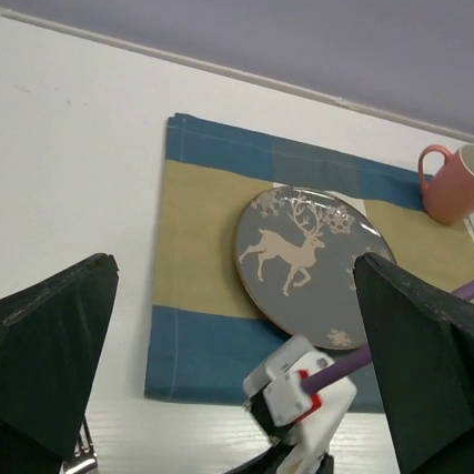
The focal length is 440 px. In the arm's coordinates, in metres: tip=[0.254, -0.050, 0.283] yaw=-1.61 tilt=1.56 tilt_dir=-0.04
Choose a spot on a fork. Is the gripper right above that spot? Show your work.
Fork: at (86, 449)
Where the gripper would land: (138, 433)
Error right in the picture ≈ -0.039 m
Error up in the picture ≈ -0.014 m
Picture right, in the arm's axes = (cos(yaw), sin(yaw)) = (cos(-1.61), sin(-1.61)) = (-0.039, -0.999)
Picture up, in the arm's axes = (-sin(yaw), cos(yaw)) = (0.999, -0.039)
Move = error right · picture right + error up · picture up = -0.039 · (-0.039, -0.999) + (-0.014) · (0.999, -0.039) = (-0.012, 0.040) m
Goal = tip + move = (0.254, -0.050) + (-0.012, 0.040) = (0.242, -0.010) m
Distance to move = √((-0.012)² + 0.040²) = 0.042 m
Lined up (within 0.02 m)? 0.042 ≥ 0.02, so no
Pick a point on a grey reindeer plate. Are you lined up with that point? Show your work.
Grey reindeer plate: at (300, 238)
Where the gripper would land: (138, 433)
Error right in the picture ≈ 0.158 m
Error up in the picture ≈ 0.228 m
Picture right, in the arm's axes = (cos(yaw), sin(yaw)) = (cos(-1.61), sin(-1.61)) = (-0.039, -0.999)
Picture up, in the arm's axes = (-sin(yaw), cos(yaw)) = (0.999, -0.039)
Move = error right · picture right + error up · picture up = 0.158 · (-0.039, -0.999) + 0.228 · (0.999, -0.039) = (0.222, -0.167) m
Goal = tip + move = (0.254, -0.050) + (0.222, -0.167) = (0.476, -0.217) m
Distance to move = √(0.222² + (-0.167)²) = 0.278 m
Lined up (within 0.02 m)? 0.278 ≥ 0.02, so no
